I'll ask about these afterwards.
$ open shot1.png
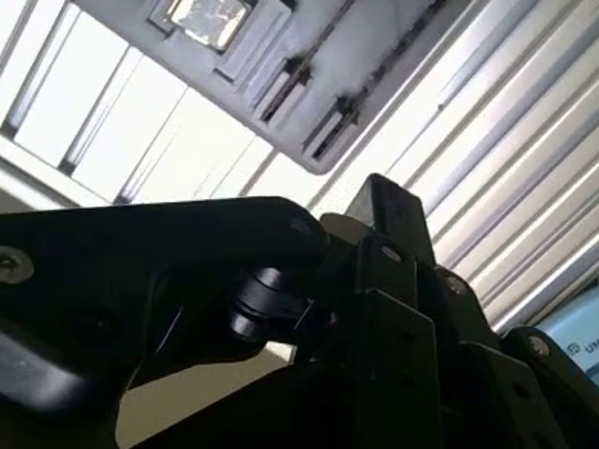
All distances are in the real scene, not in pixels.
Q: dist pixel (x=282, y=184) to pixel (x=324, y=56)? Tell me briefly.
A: Just about 8.9cm.
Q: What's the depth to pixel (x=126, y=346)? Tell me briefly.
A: I'd say 7.3cm.
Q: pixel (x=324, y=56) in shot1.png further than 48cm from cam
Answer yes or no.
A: no
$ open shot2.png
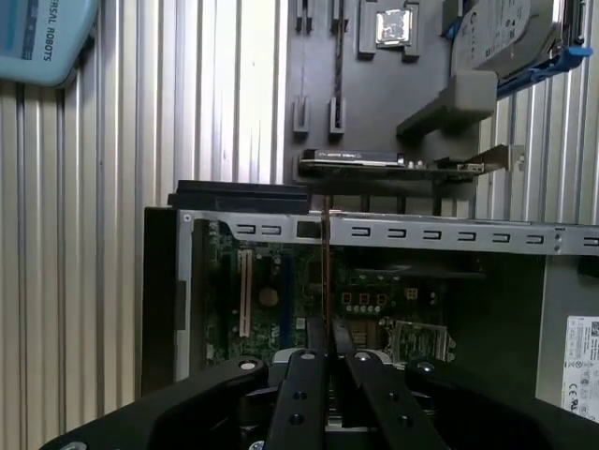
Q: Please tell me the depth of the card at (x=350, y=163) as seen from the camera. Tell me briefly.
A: Roughly 30.9cm from the viewpoint.
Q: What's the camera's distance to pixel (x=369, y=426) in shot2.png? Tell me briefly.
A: That's 8.7cm.
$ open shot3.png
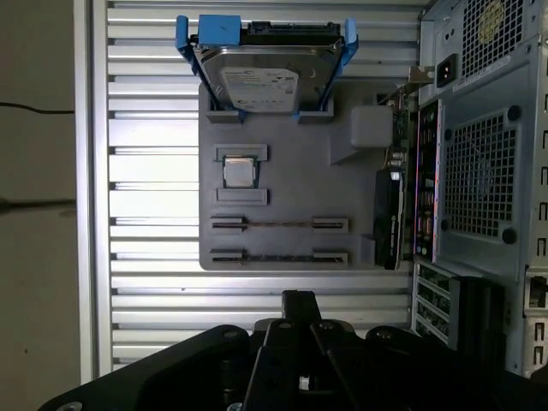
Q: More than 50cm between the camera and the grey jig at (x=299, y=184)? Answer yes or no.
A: no
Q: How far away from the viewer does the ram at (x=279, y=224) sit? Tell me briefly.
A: I'd say 36.9cm.
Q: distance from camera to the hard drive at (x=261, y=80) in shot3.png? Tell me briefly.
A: Looks like 26.8cm.
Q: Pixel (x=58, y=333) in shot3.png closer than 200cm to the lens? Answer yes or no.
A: yes
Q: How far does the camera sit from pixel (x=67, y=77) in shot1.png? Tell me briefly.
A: Somewhere near 37.4cm.
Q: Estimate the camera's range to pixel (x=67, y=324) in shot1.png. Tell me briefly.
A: 7.3cm from the camera.
